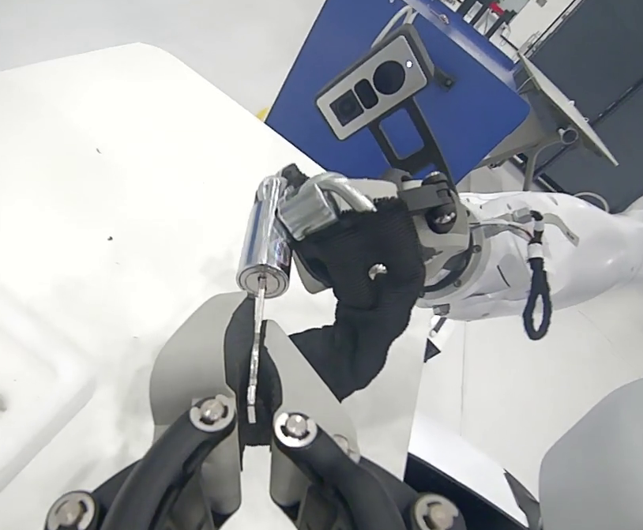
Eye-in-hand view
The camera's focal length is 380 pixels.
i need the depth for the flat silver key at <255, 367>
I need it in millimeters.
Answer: 116
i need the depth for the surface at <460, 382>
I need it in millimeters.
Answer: 1671
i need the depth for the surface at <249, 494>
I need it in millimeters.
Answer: 256
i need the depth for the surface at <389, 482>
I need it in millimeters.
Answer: 80
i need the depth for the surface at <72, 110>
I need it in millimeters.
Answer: 416
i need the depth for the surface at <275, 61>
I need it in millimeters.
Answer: 2593
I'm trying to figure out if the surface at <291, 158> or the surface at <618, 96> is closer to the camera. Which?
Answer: surface at <291, 158>
